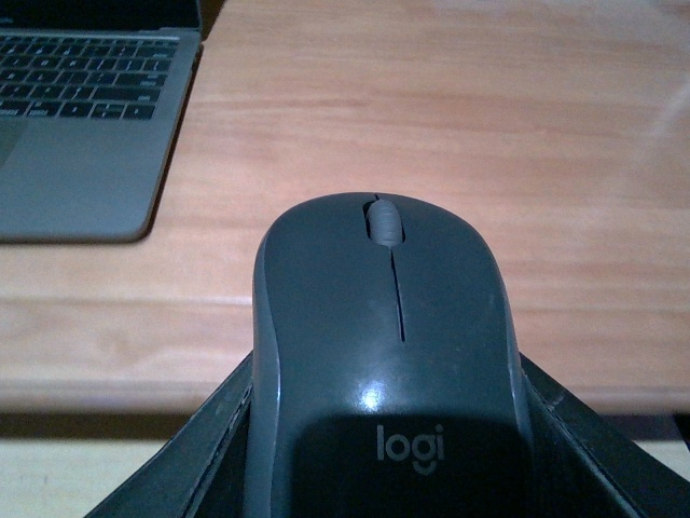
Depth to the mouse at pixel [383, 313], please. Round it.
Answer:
8 centimeters
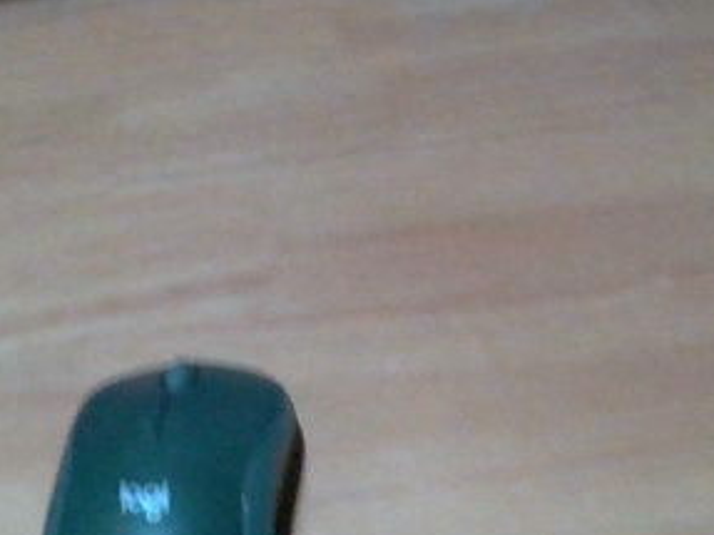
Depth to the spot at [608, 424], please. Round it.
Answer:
28 centimeters
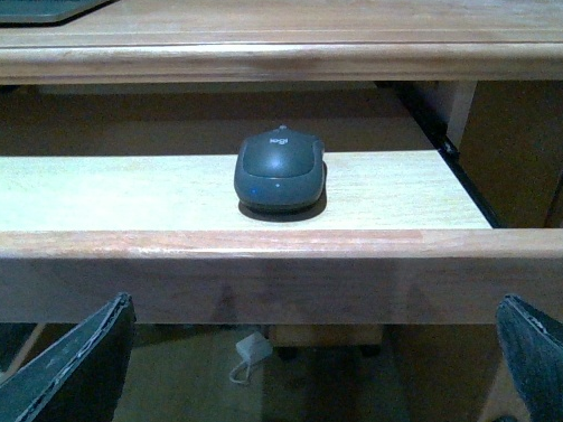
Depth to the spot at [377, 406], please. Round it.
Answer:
94 centimeters
